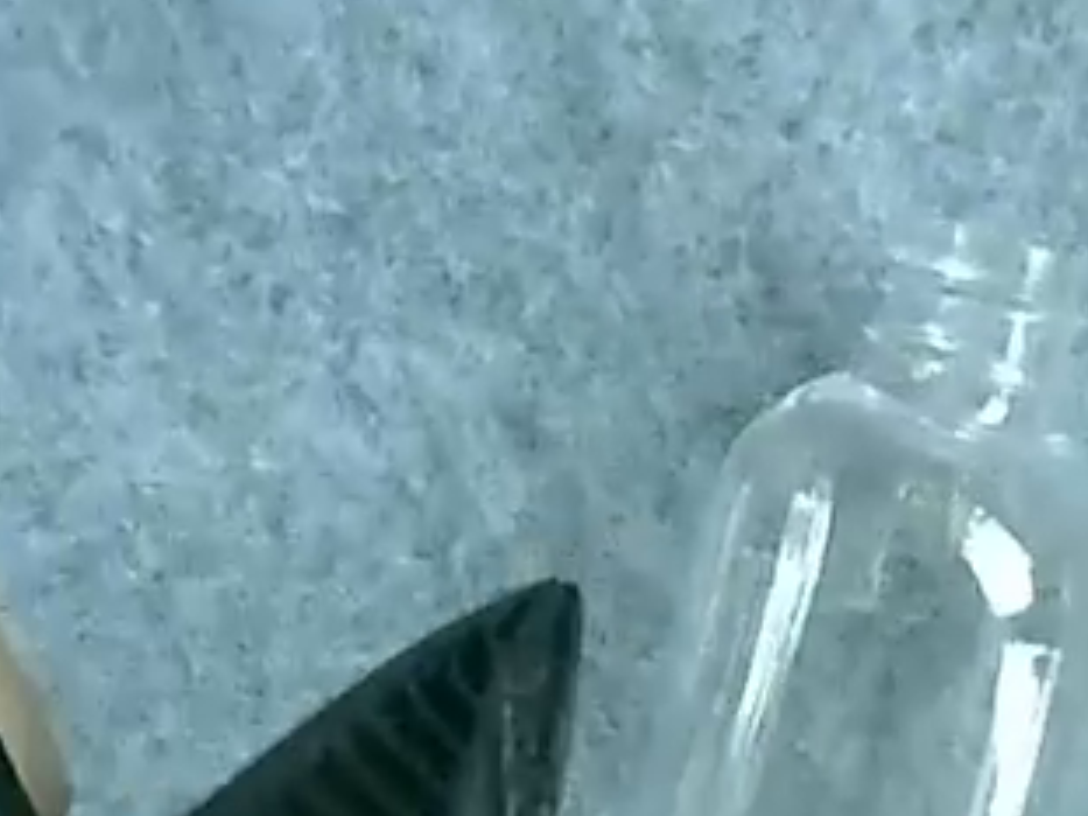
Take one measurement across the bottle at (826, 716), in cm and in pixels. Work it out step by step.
Actual size: about 4.6 cm
Edges: (675, 681), (1087, 778)
Apparent size = sqrt((1087 - 675)^2 + (778 - 681)^2) = 423 px
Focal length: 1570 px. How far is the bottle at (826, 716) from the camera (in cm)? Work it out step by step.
Depth = focal length * actual size / apparent size = 1570 * 4.6 / 423 = 17.1 cm
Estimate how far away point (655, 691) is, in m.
0.17
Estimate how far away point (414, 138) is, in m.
0.16
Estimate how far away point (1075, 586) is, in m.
0.17
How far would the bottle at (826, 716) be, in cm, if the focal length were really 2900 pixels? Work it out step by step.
Depth = focal length * actual size / apparent size = 2900 * 4.6 / 423 = 31.5 cm
